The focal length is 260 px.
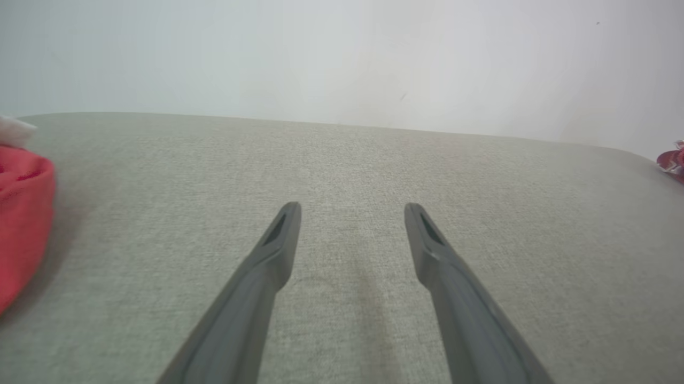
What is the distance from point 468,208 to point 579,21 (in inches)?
23.00

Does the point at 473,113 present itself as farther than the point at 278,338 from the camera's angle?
Yes

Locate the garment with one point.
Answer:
[673, 160]

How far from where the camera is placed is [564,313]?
0.14 m

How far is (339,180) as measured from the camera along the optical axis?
0.673ft

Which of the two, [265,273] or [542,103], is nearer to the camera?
[265,273]

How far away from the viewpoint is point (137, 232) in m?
0.14

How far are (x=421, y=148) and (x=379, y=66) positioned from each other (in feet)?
0.85

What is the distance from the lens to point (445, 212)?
0.19m

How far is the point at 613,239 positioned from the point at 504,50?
0.45 m

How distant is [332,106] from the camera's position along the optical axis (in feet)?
1.62

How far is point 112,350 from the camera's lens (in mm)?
97

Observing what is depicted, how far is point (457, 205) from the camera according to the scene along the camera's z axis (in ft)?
0.66

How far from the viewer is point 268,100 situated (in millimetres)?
464

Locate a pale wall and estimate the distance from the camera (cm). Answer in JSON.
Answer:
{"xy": [342, 58], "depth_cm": 44.6}

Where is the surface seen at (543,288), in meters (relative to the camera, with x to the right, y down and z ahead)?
(0.120, 0.051, 0.149)

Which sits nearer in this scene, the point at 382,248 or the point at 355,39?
the point at 382,248

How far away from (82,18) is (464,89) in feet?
2.15

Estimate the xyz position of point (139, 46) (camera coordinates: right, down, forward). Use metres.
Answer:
(-0.315, -0.244, 0.383)
